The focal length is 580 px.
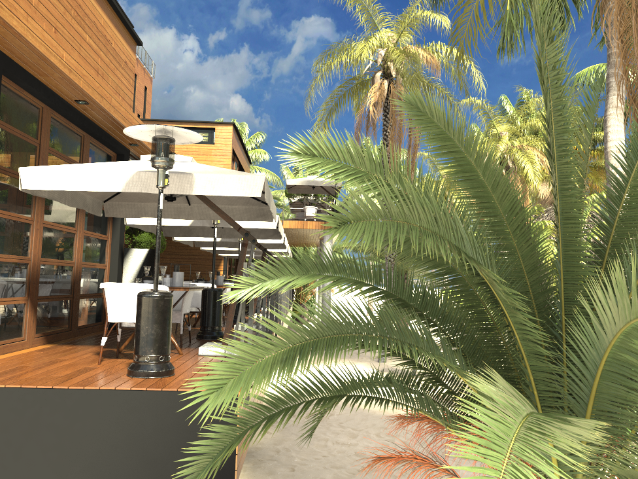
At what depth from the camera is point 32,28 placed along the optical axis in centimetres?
542

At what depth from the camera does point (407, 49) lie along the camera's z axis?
61.1 feet

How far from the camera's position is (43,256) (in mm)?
7008

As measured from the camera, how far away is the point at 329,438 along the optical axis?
398 inches

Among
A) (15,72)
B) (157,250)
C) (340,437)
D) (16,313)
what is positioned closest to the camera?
(157,250)

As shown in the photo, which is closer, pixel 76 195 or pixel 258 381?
pixel 258 381

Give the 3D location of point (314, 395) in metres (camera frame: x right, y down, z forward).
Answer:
(-0.03, 1.06, 3.94)

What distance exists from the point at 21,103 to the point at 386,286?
15.0 feet

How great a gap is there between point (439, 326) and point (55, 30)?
555 cm

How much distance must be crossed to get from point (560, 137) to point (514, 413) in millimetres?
1587

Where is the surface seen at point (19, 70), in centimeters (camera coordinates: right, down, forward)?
(-307, -173, 595)

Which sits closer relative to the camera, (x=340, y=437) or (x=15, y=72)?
(x=15, y=72)

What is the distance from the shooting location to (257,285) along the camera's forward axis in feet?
15.4

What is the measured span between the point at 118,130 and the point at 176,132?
3.64m

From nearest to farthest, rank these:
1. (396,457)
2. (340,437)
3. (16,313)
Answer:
(396,457), (16,313), (340,437)

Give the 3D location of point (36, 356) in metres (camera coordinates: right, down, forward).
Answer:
(-2.93, 1.21, 6.06)

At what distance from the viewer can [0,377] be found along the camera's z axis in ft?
15.7

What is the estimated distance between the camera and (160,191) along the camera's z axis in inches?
204

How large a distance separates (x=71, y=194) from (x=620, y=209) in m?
5.85

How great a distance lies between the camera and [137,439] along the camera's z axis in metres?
4.43

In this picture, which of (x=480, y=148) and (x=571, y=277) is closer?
(x=571, y=277)

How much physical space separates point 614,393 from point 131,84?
8718mm

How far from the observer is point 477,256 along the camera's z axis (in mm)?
3469
